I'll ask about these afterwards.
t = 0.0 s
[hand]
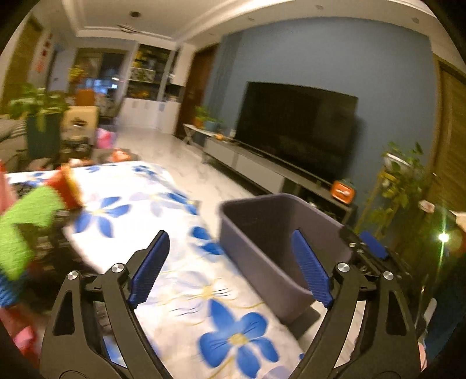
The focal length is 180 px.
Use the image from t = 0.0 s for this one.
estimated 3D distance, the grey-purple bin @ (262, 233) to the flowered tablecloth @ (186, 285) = 0.26 m
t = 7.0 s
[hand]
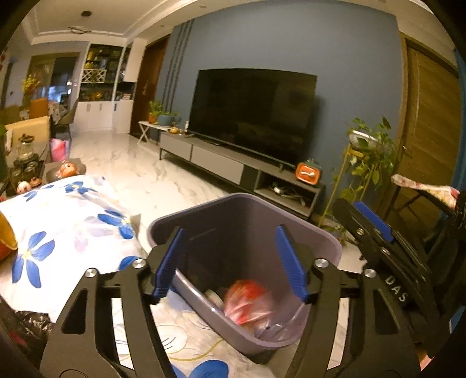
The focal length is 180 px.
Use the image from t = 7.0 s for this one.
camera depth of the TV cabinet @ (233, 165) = 1.54 m
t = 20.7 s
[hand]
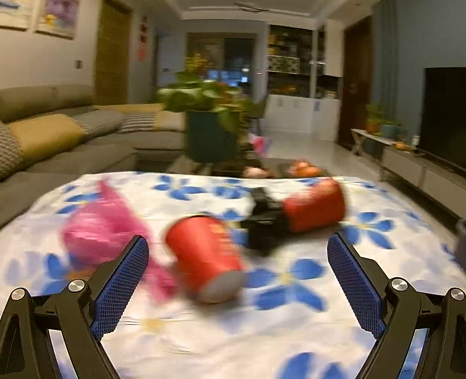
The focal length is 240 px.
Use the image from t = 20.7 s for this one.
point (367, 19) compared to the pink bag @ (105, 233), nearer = the pink bag @ (105, 233)
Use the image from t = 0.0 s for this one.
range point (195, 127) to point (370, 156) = 2.53 m
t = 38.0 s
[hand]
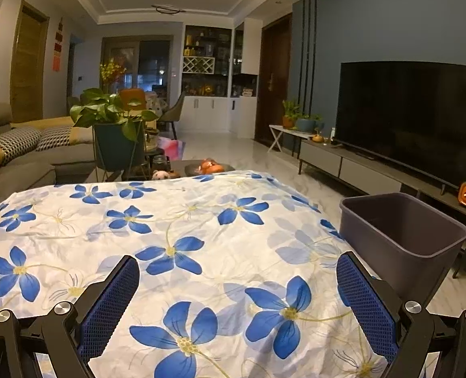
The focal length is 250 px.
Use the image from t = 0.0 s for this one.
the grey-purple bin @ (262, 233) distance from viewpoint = 0.40 m
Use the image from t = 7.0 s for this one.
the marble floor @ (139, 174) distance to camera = 1.75 m
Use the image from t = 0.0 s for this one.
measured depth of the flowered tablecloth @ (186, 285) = 0.17 m
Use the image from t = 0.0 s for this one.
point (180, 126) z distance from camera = 4.04 m
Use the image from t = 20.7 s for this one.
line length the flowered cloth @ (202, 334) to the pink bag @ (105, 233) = 0.13 m
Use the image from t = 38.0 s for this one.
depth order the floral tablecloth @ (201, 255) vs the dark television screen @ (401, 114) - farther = the dark television screen
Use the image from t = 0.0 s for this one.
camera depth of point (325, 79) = 1.42 m
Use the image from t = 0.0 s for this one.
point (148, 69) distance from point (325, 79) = 4.41 m
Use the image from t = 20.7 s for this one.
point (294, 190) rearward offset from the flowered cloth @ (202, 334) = 0.30 m
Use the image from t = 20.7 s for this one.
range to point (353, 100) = 3.47 m
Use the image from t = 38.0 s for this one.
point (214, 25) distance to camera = 4.23 m
